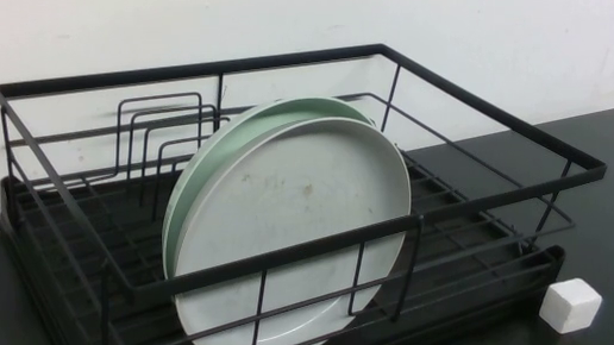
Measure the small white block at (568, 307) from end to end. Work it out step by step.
Actual size ≈ 5.0 cm
Edges: (557, 331), (582, 280)
Size in pixels = √((582 - 557)² + (331 - 280)²) = 57 px
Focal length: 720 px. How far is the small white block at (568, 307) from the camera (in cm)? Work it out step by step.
Distance = focal length × actual size / size in pixels = 720 × 5.0 / 57 = 63.2 cm
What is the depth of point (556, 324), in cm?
60.8
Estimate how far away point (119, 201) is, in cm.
70.0
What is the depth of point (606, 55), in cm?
101.4
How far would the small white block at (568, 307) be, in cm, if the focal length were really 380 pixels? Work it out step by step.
Distance = focal length × actual size / size in pixels = 380 × 5.0 / 57 = 33.3 cm
